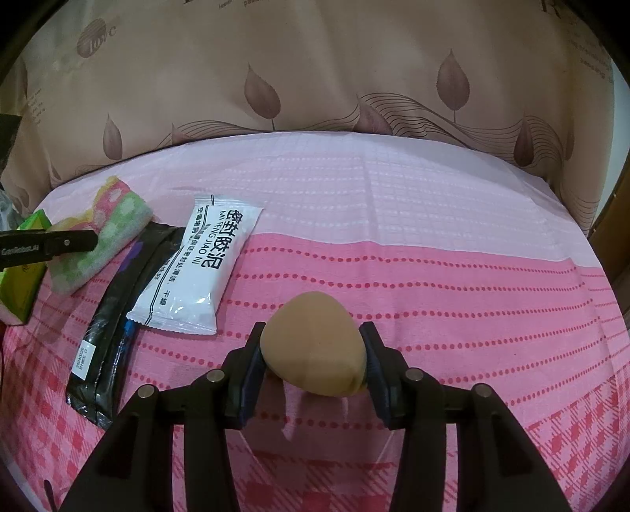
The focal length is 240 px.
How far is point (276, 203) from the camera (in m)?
0.194
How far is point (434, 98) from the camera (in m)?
0.240
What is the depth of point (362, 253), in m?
0.157
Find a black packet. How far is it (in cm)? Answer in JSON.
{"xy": [110, 334], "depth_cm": 10.4}
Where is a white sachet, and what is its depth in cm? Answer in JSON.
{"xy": [180, 299], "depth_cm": 11.9}
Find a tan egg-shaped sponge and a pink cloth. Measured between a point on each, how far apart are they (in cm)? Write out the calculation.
Tan egg-shaped sponge: at (311, 344), depth ≈ 8.7 cm
Pink cloth: at (447, 322), depth ≈ 12.4 cm
Difference in the image plane ≈ 7.9 cm
Depth difference = 12.4 − 8.7 = 3.7 cm
Straight-line distance = √(difference in the image plane² + depth difference²) = √(7.9² + 3.7²) = 8.7 cm
